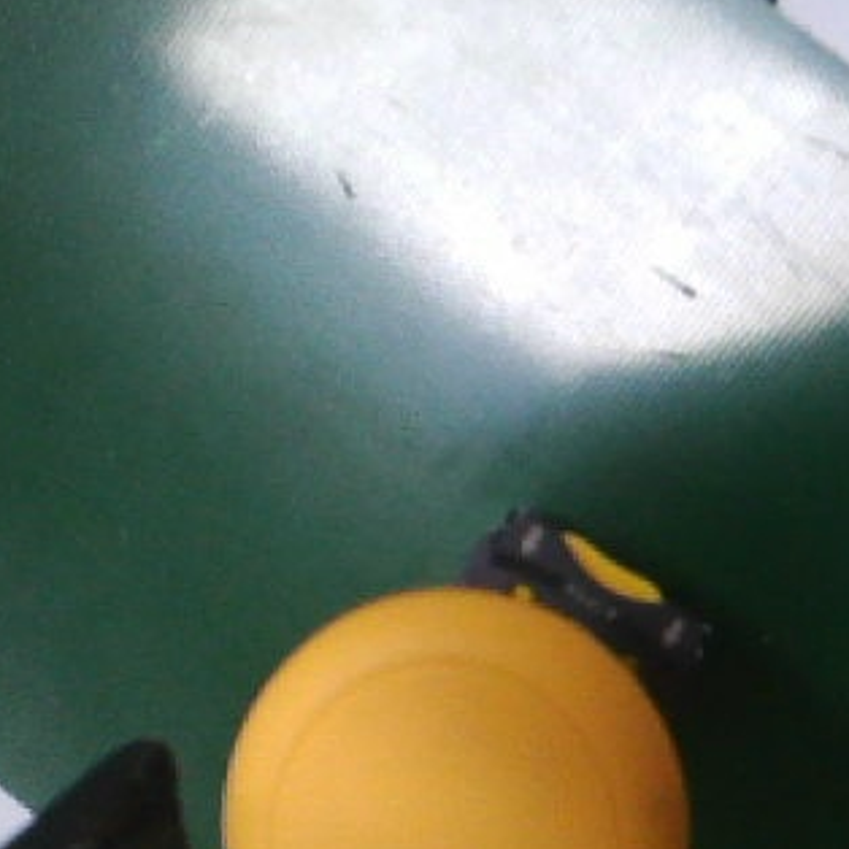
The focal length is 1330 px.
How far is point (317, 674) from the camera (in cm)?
10.5
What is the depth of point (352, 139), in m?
0.181
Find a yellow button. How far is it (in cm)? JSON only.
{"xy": [455, 793], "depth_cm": 10.1}
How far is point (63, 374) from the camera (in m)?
0.187
